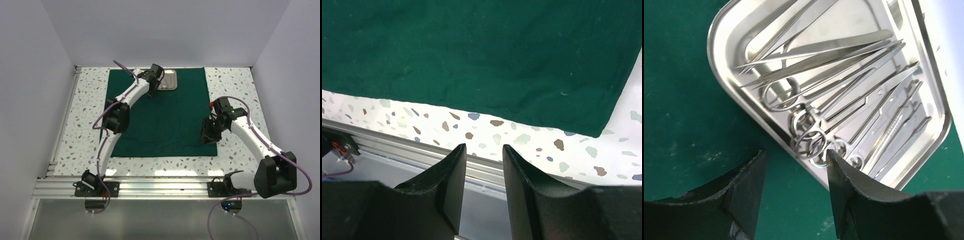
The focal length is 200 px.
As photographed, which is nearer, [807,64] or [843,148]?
[807,64]

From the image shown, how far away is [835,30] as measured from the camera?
14.9cm

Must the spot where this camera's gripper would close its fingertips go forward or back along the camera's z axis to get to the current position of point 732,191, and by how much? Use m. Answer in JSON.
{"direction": "back", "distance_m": 0.070}

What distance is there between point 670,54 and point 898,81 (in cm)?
18.5

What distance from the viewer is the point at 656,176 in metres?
0.121

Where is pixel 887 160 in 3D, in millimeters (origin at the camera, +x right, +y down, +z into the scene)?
(90, 43, 217)

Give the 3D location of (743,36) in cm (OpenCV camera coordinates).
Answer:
(-4.0, -5.4, 12.2)

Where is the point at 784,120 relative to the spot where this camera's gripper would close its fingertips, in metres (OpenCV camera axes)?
(-0.009, -0.025, 0.001)

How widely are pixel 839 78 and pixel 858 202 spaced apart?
0.115 meters

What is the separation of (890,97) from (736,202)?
0.165 m

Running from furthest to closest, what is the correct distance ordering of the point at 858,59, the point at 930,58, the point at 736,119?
the point at 930,58 → the point at 858,59 → the point at 736,119

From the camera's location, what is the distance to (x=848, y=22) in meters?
0.152

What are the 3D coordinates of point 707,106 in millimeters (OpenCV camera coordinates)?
(-64, -10, 124)

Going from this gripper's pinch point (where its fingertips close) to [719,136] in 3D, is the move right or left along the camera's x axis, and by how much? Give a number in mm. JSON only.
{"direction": "left", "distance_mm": 51}

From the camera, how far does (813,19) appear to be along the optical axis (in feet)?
0.452

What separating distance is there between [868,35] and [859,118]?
71 mm

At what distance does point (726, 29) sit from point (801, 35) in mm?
50

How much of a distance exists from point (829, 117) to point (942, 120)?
16.2 centimetres

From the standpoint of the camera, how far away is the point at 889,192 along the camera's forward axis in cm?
7.1

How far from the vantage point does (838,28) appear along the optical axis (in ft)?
0.489

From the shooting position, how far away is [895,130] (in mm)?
207

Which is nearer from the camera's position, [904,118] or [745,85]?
[745,85]

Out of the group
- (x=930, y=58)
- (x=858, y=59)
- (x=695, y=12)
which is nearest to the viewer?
(x=695, y=12)

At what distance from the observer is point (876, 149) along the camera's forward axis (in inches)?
7.94

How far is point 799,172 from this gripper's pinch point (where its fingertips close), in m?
0.029

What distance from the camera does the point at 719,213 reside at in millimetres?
66
